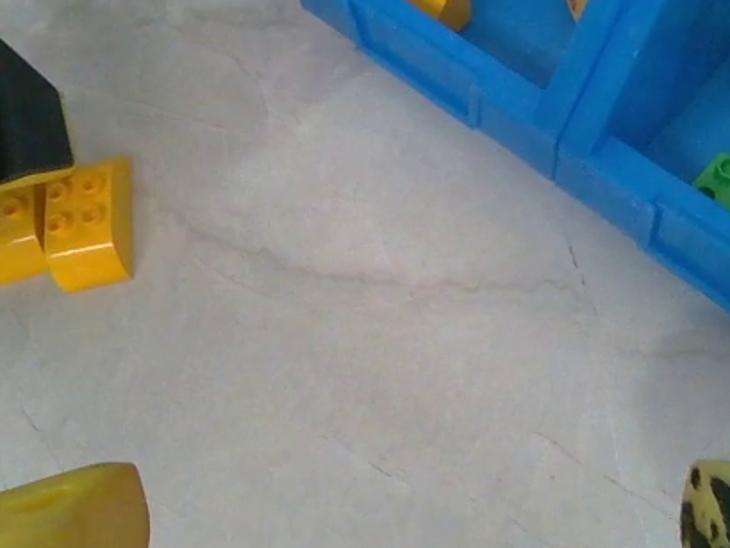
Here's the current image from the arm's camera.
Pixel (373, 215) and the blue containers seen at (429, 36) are 81 millimetres apart.
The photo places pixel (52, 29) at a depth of 390 millimetres.
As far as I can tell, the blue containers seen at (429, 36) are 274 millimetres from the camera.
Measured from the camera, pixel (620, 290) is 279 millimetres away.
